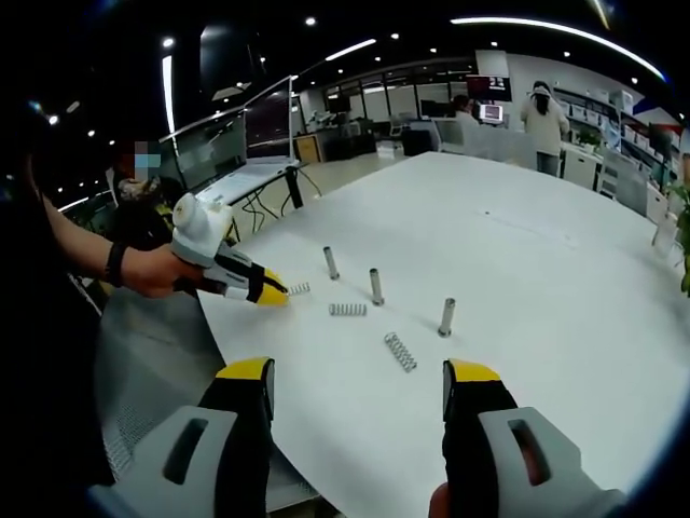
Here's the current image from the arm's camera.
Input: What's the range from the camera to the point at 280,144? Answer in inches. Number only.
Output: 21.0
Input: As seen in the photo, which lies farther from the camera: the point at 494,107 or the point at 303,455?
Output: point at 494,107
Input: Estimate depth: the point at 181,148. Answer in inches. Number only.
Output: 153.5
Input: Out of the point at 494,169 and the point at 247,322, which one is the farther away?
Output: point at 494,169
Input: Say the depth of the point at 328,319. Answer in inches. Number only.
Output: 12.3
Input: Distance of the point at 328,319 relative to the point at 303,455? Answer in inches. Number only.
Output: 7.4
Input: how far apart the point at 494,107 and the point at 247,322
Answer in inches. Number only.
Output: 141.3
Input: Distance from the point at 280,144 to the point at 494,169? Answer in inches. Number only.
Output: 31.3
